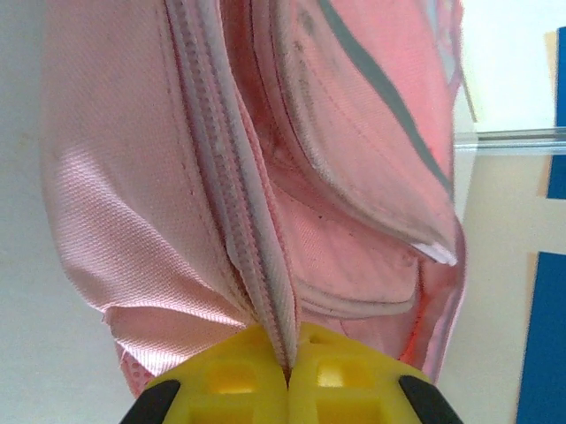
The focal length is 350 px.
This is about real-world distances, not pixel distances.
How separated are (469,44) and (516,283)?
1.447 ft

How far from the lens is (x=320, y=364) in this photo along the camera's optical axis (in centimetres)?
7.1

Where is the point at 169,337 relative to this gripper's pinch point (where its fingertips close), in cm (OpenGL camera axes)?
(-4.2, -1.1, -2.9)

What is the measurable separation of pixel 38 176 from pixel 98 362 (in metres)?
0.089

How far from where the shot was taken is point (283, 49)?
5.50 inches

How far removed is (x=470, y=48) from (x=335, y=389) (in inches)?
26.28

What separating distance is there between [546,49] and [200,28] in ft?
2.195

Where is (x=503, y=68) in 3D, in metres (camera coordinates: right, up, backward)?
(0.378, 0.244, -0.592)

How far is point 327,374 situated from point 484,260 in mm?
742

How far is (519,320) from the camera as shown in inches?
24.65

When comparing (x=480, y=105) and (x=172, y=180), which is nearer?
(x=172, y=180)

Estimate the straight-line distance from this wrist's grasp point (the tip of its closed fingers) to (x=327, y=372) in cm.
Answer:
2.3

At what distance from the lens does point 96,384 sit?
0.162 metres

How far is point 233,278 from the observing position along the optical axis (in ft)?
0.276

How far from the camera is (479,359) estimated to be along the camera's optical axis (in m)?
0.634

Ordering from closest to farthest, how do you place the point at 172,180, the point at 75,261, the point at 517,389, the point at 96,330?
the point at 172,180 < the point at 75,261 < the point at 96,330 < the point at 517,389

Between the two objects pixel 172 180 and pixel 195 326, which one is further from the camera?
pixel 195 326

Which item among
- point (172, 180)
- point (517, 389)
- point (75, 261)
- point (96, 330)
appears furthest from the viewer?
point (517, 389)

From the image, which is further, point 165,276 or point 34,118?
point 34,118

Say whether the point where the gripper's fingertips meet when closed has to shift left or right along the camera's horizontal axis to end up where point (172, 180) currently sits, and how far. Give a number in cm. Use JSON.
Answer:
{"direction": "left", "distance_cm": 2.9}

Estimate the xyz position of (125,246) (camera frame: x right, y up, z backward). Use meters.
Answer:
(-0.047, -0.011, -0.101)

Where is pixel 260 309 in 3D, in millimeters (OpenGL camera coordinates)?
(-5, -22, -77)

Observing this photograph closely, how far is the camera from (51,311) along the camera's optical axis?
0.475ft

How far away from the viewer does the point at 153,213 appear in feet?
0.300

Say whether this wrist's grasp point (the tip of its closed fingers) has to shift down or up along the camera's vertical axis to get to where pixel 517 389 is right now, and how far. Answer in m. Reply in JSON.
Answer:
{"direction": "down", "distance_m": 0.274}

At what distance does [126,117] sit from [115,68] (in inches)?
0.51

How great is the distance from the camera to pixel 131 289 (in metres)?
0.108
